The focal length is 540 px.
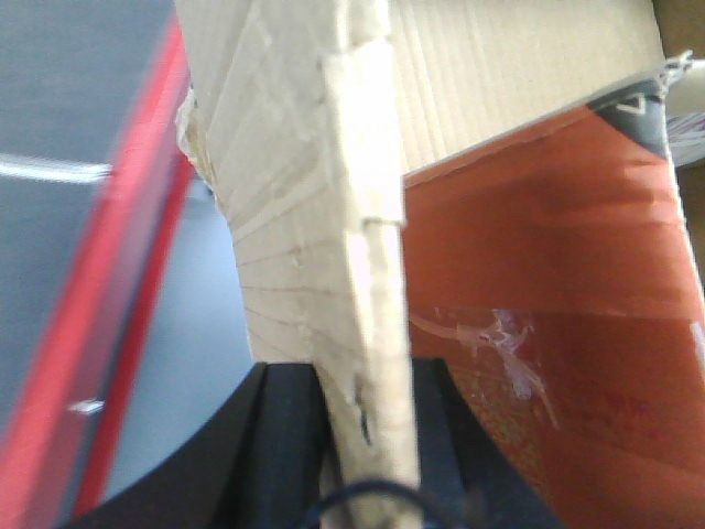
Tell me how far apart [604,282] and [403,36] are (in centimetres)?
19.8

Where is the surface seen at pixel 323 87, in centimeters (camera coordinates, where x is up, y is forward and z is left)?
(2.2, 7.7, 0.2)

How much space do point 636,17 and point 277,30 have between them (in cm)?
33.1

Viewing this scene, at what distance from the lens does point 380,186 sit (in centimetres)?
7.5

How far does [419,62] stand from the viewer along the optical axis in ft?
0.956

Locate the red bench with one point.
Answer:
(97, 287)

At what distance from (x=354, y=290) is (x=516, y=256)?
0.315 feet

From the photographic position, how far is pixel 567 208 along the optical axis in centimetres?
13.4

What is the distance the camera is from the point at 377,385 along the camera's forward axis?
0.074 meters

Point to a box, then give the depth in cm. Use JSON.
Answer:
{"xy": [292, 187], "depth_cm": 10.0}

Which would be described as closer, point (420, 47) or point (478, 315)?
point (478, 315)

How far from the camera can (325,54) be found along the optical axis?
0.246 feet

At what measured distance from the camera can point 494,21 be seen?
31.0cm

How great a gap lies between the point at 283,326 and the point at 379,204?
0.070 metres

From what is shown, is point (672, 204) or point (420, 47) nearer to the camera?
point (672, 204)

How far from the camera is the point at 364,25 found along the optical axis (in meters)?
0.071

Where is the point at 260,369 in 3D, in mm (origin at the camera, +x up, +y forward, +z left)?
(-24, 103, 15)

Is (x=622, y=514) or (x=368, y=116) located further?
(x=622, y=514)

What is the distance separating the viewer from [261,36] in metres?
0.100
